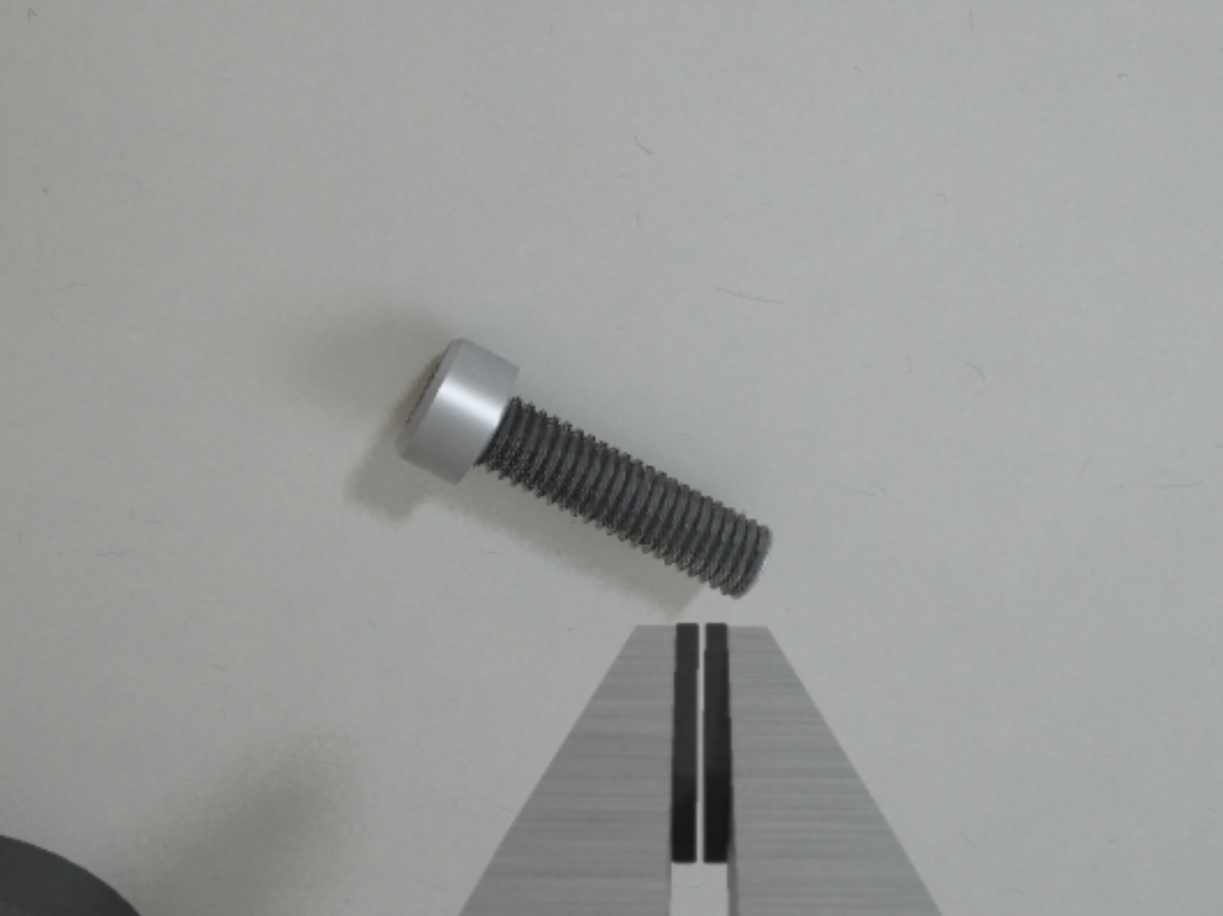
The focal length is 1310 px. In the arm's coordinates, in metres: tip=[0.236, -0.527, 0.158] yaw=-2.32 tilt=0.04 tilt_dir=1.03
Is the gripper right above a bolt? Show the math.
Bolt: at (575, 471)
Where the gripper would land: (725, 256)
Error right in the picture: about -0.026 m
Error up in the picture: about -0.037 m
Picture right, in the arm's axes = (cos(yaw), sin(yaw)) = (cos(-2.32), sin(-2.32)) = (-0.681, -0.732)
Picture up, in the arm's axes = (-sin(yaw), cos(yaw)) = (0.732, -0.681)
Move = error right * picture right + error up * picture up = -0.026 * (-0.681, -0.732) + (-0.037) * (0.732, -0.681) = (-0.009, 0.044) m
Goal = tip + move = (0.236, -0.527) + (-0.009, 0.044) = (0.227, -0.483) m
Distance to move = sqrt((-0.009)^2 + 0.044^2) = 0.045 m
Lined up (within 0.02 m)? 0.045 >= 0.02, so no
